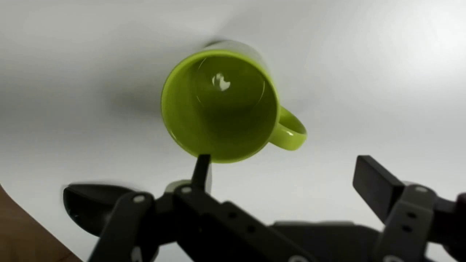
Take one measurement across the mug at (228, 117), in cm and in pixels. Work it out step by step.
True size ≈ 8.4 cm
Edge pixels: (190, 55), (252, 155)
Apparent size = √((252 − 190)² + (155 − 55)²) = 118 px
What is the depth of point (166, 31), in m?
0.262
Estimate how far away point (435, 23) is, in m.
0.241
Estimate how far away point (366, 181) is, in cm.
14.6
